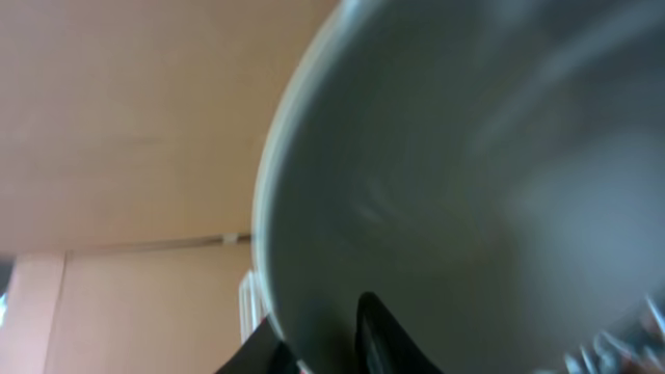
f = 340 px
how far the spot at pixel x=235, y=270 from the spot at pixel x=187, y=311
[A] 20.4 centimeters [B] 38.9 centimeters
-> A
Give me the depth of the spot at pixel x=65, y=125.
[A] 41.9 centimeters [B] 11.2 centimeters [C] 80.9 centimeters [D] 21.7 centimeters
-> A
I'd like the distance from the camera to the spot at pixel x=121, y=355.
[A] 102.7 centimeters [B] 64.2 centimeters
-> A
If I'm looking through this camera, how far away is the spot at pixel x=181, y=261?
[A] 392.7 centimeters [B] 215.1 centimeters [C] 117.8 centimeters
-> C
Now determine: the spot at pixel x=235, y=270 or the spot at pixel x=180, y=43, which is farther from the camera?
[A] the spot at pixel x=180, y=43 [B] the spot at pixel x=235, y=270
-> B
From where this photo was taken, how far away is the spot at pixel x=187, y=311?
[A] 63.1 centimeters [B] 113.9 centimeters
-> B
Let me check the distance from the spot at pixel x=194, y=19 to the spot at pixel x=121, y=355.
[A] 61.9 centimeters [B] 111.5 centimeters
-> B
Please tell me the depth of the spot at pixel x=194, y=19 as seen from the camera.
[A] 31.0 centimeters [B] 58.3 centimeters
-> A
